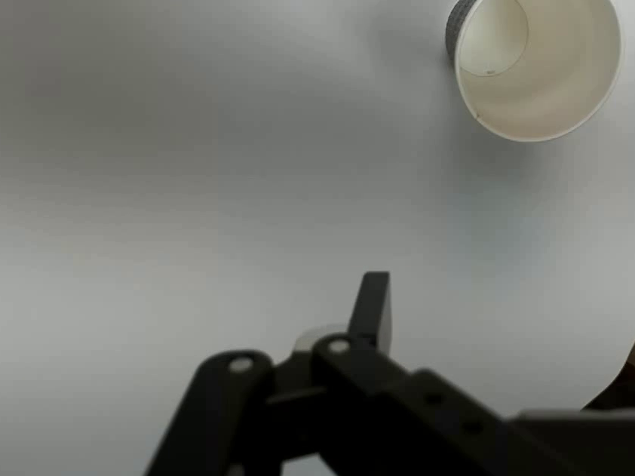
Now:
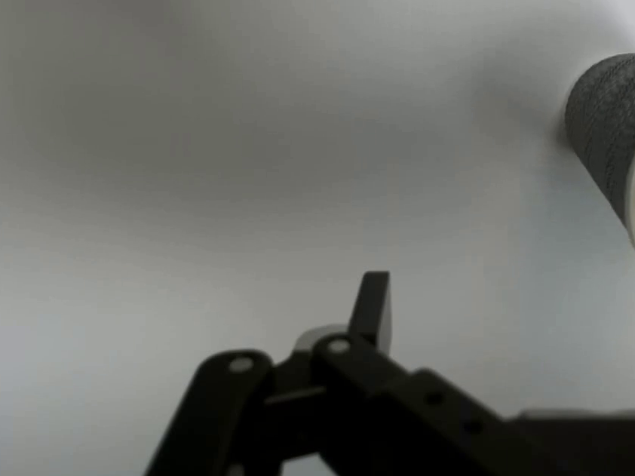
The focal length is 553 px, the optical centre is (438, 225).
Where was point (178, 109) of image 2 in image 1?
[157, 97]
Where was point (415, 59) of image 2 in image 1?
[324, 23]
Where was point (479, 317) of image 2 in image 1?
[423, 216]
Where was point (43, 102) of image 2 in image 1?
[58, 112]
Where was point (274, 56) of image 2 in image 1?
[218, 43]
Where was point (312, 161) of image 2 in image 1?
[266, 117]
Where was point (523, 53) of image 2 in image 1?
[404, 1]
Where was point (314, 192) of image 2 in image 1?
[273, 141]
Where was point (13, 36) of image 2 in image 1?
[25, 66]
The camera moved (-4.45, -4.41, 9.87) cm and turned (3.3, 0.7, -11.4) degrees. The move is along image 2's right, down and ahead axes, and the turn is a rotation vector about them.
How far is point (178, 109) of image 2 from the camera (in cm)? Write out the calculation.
Match in image 1: (157, 97)
Lens distortion: small
With the camera's turn undone = (157, 97) rotated by (-3.3, -0.7, 11.4) degrees = (180, 76)
Disparity in y = 76 - 109 = -33 px
Pixels from centre = 76 - 225 = -149 px
Depth = (focal length * move down - pixels from centre * move ahead) / disparity = (553 * (-4.41) - (-149) * 9.87) / (-33) = (-2438.73 - (-1470.63)) / (-33) = -968.1 / (-33) = 29.3 cm
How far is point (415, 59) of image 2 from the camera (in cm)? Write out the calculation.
Match in image 1: (324, 23)
Lens distortion: small
With the camera's turn undone = (324, 23) rotated by (-3.3, -0.7, 11.4) degrees = (358, 39)
Disparity in x = 358 - 415 = -57 px
Pixels from centre = 358 - 438 = -80 px
Depth = (focal length * move right - pixels from centre * move ahead) / disparity = (553 * (-4.45) - (-80) * 9.87) / (-57) = (-2460.85 - (-789.6)) / (-57) = -1671.25 / (-57) = 29.3 cm
